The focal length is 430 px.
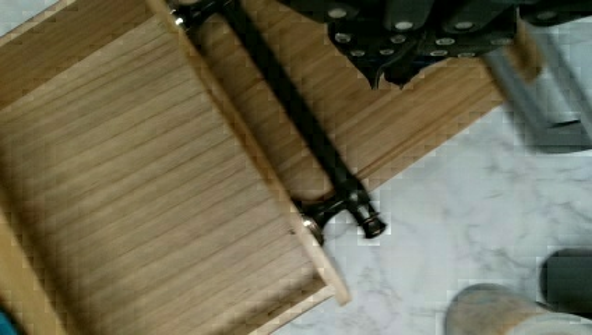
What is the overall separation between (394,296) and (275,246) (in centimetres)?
13.6

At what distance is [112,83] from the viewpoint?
47.7cm

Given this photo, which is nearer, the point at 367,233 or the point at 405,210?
the point at 367,233

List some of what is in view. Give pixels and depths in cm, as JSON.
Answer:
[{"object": "handle", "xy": [293, 119], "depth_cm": 40.8}, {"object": "bamboo cutting board", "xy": [391, 126], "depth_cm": 45.8}]

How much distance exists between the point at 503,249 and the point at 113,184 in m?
0.420

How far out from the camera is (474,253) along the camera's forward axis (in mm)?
456

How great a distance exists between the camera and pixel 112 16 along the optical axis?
0.444 meters

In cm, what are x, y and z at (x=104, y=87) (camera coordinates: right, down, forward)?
(-21.9, -8.4, 47.7)

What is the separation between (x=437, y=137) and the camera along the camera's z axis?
17.84 inches

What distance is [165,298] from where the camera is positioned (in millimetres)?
452

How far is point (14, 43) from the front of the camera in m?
0.408

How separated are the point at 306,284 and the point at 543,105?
304 mm

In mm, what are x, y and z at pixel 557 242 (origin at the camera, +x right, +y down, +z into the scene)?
(267, 83, 453)

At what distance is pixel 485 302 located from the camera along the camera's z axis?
395 millimetres

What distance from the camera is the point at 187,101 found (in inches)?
18.56

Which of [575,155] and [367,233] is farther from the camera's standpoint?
[575,155]

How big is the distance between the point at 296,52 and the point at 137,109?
185mm
